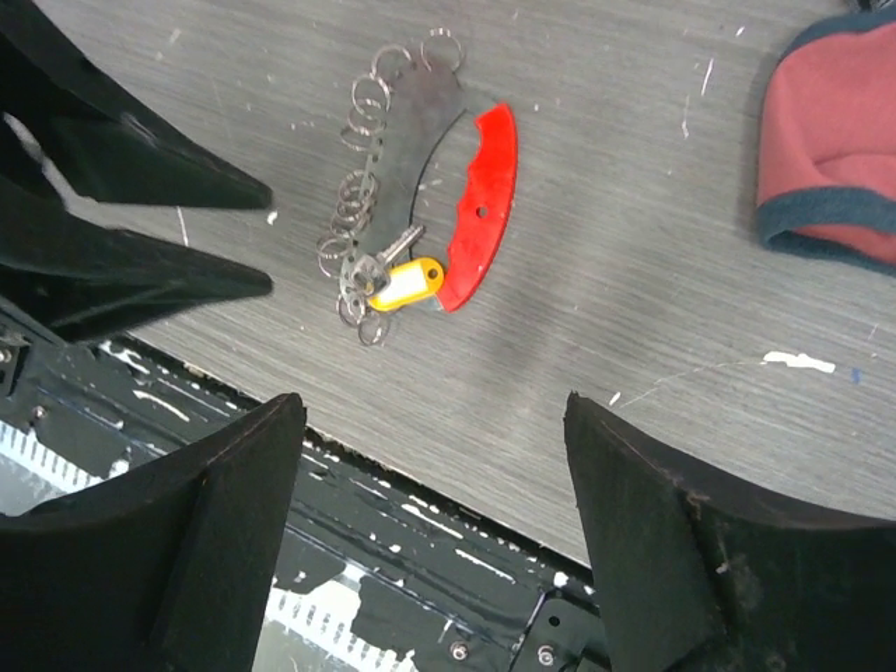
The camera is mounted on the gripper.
Prompt: Which way do you shift the gripper sideways to widen the gap between it and the yellow tag?
Response: right

Prompt: Does the distance from the fingertips to the curved red plastic grip, in a straight line, come to at most 0.39 metres?
Response: yes

